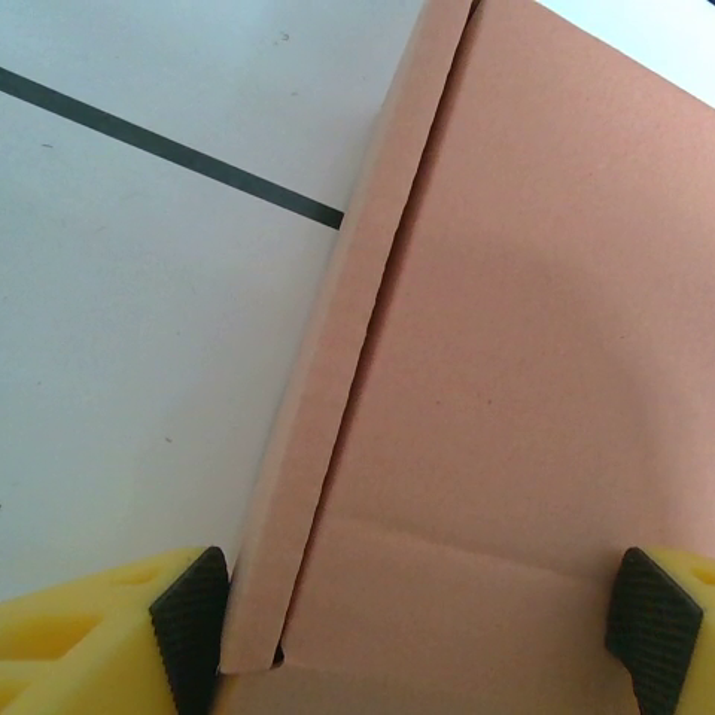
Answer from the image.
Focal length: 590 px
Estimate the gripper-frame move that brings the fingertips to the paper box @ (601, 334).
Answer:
2.6 centimetres right, 3.7 centimetres up, 1.0 centimetres forward
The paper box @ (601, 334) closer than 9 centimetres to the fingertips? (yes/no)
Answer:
Yes
